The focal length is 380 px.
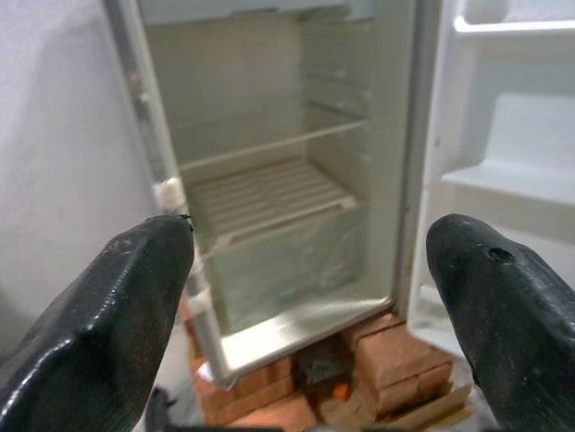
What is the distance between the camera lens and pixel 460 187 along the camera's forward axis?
21.61 inches

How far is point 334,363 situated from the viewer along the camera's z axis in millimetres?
947

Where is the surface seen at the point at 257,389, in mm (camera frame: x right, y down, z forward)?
(-63, 371, 808)

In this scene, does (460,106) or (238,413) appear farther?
(238,413)

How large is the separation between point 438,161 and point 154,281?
521 mm

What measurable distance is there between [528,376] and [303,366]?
0.964m

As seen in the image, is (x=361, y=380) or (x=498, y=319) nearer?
(x=498, y=319)

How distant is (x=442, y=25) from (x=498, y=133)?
7.01 inches

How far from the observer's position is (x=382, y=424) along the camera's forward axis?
808 mm

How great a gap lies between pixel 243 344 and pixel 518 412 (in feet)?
2.482

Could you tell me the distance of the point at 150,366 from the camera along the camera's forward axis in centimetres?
7.5

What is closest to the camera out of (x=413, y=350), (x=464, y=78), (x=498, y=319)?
(x=498, y=319)

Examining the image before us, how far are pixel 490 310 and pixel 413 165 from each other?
23.74 inches

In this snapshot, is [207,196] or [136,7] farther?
[207,196]

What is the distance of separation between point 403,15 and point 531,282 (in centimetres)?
61.0

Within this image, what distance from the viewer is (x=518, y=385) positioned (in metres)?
0.066

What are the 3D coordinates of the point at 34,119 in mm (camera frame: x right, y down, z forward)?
(-523, -200, 779)

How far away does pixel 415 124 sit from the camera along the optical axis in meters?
0.607

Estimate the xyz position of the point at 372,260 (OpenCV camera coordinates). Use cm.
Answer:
(19.2, 10.1, 84.8)

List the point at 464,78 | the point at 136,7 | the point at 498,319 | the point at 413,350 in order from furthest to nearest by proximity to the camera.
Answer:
1. the point at 413,350
2. the point at 464,78
3. the point at 136,7
4. the point at 498,319

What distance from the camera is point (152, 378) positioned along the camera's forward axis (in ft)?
0.253

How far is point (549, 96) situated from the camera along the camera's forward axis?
1.573ft

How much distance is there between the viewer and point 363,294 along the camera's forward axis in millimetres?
867
